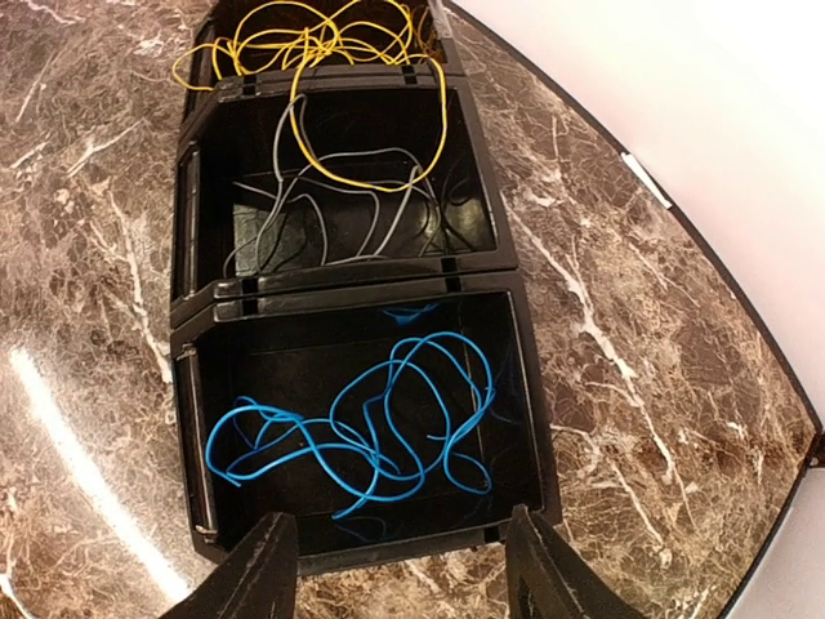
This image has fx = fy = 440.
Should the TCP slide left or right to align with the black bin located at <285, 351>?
left
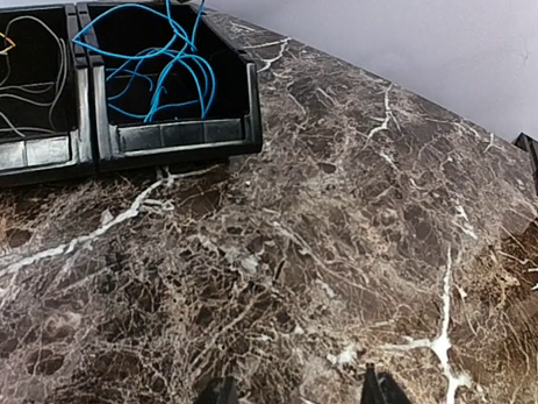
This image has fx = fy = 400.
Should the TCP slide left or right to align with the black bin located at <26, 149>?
left
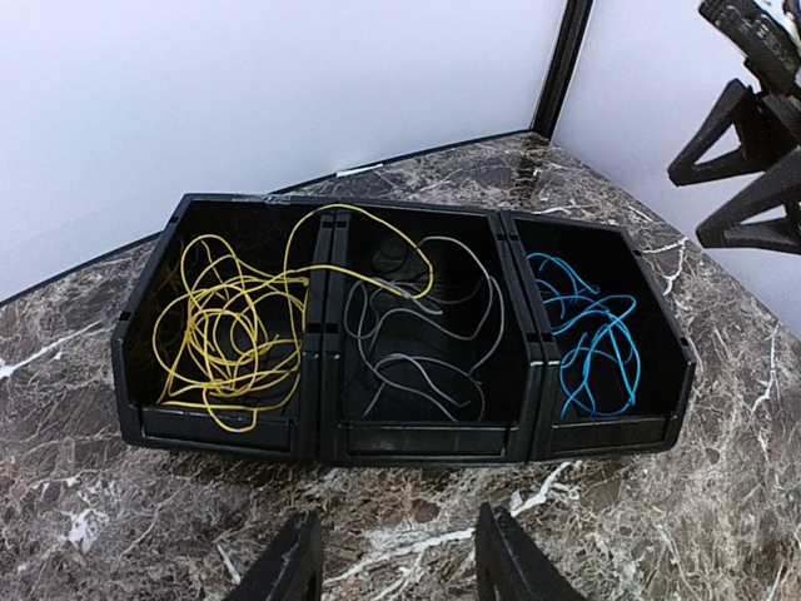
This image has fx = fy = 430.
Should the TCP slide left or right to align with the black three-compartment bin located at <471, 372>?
right
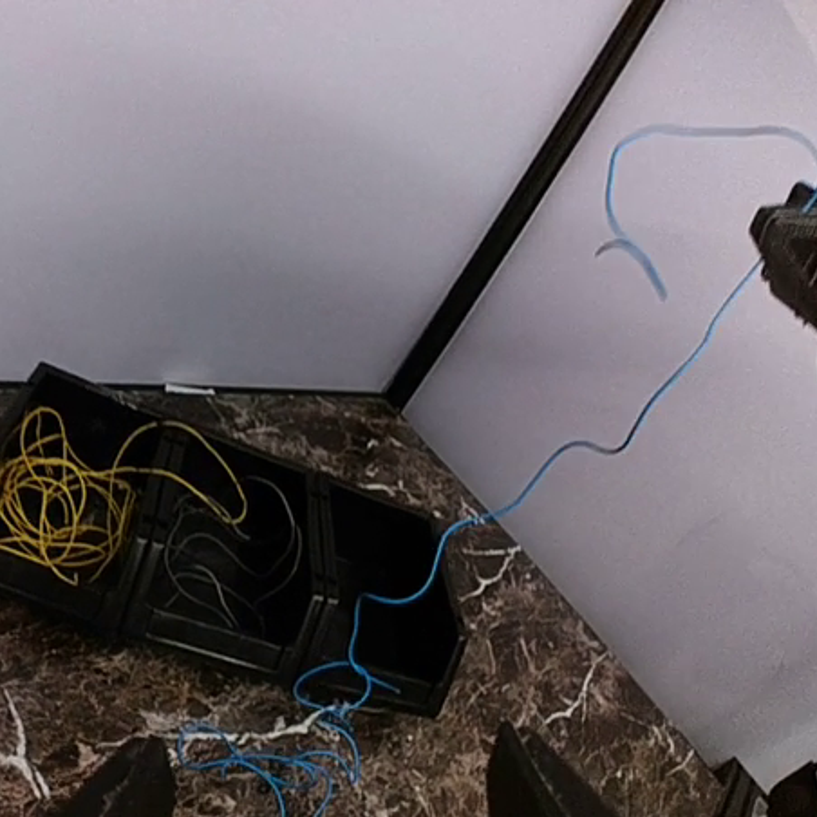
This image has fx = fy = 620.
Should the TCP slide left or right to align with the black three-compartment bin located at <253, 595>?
left
